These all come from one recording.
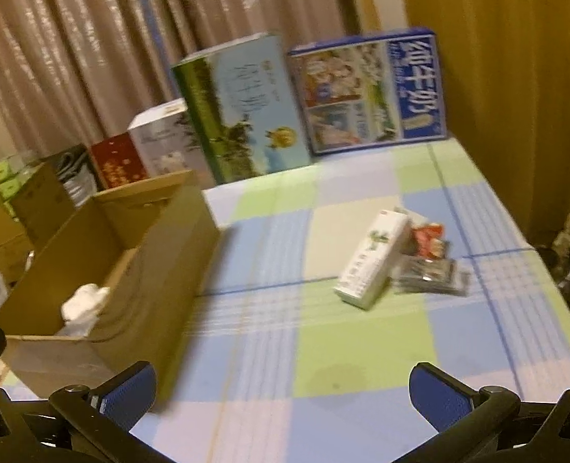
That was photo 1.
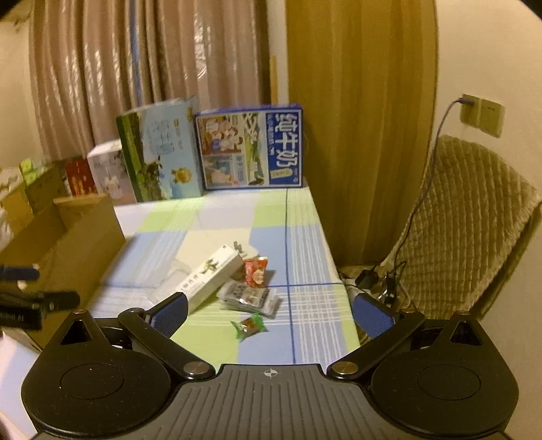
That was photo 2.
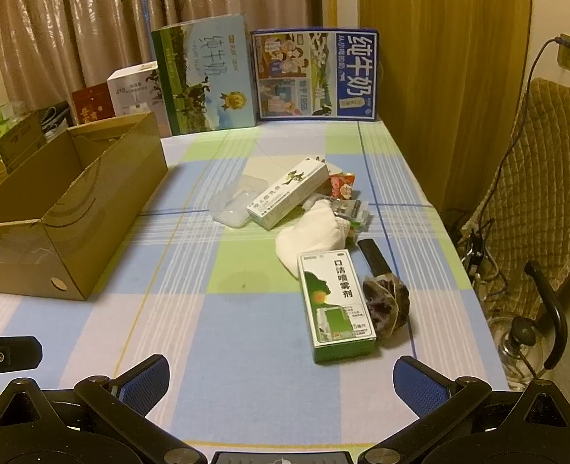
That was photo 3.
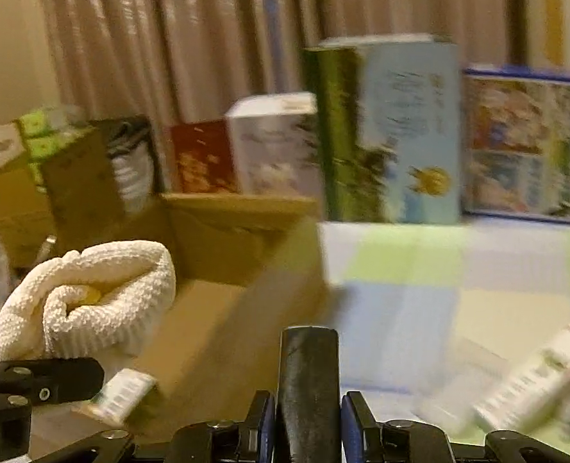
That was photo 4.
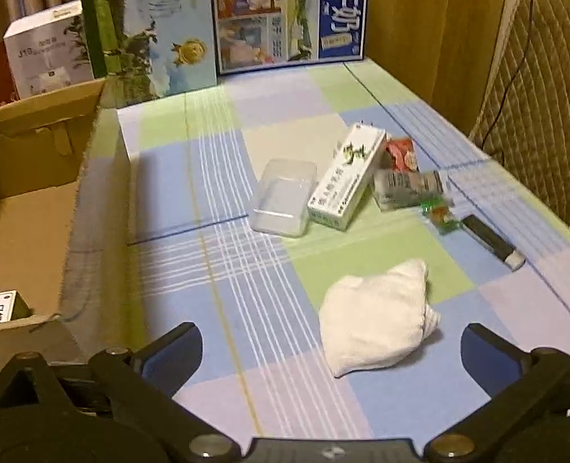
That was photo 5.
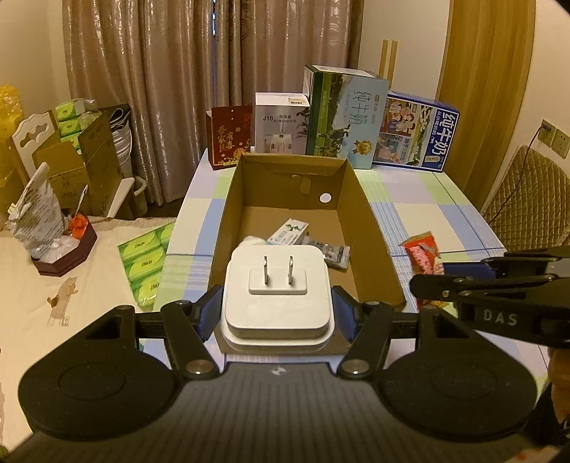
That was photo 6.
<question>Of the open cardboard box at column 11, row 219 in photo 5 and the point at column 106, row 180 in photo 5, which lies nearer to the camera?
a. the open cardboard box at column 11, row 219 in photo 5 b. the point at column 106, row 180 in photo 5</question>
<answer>b</answer>
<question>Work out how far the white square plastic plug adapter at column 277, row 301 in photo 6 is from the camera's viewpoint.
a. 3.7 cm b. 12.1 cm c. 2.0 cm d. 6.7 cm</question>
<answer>b</answer>
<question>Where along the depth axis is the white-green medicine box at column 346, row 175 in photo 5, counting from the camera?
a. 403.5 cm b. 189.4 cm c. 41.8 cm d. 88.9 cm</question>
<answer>c</answer>
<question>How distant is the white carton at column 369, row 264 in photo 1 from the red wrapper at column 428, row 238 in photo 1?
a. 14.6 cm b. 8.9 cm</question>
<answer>b</answer>
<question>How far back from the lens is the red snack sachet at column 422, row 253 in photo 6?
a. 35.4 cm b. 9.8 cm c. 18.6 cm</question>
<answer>c</answer>
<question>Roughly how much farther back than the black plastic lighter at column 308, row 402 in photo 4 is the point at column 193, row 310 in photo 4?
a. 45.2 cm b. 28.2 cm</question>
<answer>a</answer>
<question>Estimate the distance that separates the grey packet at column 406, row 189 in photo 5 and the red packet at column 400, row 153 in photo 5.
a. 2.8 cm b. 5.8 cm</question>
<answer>b</answer>
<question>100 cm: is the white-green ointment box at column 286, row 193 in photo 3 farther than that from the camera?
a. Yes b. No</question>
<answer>b</answer>
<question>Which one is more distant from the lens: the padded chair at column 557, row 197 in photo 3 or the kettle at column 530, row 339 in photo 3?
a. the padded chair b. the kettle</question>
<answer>a</answer>
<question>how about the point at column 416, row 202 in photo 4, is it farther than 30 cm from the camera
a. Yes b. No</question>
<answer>a</answer>
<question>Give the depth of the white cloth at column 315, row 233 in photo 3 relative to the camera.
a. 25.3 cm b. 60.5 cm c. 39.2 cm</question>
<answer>c</answer>
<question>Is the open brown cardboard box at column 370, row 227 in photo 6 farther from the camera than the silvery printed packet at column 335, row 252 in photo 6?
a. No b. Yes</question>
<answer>a</answer>
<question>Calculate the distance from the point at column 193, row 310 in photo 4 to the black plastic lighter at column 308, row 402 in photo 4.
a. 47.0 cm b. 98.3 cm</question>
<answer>a</answer>
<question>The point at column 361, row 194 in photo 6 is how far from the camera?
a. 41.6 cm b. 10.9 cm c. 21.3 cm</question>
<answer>a</answer>
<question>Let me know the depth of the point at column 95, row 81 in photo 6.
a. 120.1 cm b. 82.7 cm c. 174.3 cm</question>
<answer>a</answer>
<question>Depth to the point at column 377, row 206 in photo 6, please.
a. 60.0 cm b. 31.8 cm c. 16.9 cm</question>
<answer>a</answer>
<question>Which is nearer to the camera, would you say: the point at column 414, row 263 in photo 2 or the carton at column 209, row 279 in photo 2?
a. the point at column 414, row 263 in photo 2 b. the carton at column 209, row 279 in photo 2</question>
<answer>b</answer>
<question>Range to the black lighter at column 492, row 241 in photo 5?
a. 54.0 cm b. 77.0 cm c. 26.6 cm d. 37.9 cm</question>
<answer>d</answer>
